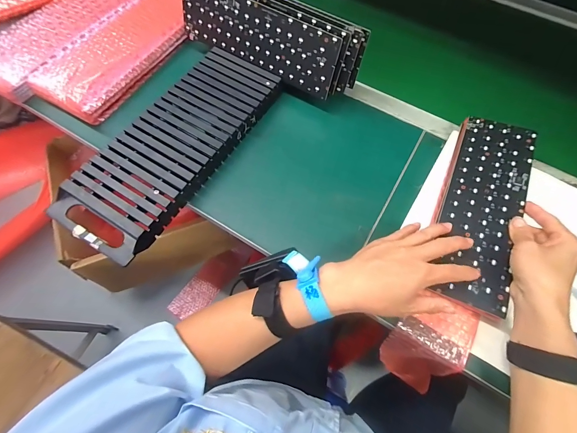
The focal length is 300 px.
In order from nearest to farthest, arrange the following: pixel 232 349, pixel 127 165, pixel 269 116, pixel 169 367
pixel 169 367 → pixel 232 349 → pixel 127 165 → pixel 269 116

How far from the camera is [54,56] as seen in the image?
49.7 cm

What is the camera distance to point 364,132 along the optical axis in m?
0.488

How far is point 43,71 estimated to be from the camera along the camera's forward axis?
1.586 ft

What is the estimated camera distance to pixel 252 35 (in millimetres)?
448

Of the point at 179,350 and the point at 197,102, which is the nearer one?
the point at 179,350

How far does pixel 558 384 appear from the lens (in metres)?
0.265

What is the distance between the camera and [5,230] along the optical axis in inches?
45.99

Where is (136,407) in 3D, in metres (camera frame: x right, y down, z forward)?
(-0.110, 0.137, 0.228)

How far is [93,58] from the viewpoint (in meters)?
0.489

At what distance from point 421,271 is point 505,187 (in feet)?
0.657

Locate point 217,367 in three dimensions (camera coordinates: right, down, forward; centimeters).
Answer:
(-7.1, 15.1, 31.1)

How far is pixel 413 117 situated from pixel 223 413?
46.8 cm

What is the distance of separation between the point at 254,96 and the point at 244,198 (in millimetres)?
159

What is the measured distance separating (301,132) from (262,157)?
0.259ft

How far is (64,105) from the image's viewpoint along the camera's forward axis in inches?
18.40

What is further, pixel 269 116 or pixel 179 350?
pixel 269 116

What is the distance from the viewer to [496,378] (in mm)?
322

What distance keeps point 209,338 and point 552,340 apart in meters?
0.329

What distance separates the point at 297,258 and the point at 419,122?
31.9 centimetres

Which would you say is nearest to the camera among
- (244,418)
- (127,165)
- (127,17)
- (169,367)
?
(244,418)

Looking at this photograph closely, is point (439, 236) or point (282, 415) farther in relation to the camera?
point (439, 236)

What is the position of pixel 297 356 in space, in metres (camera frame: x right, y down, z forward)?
(0.016, 0.237, 0.520)
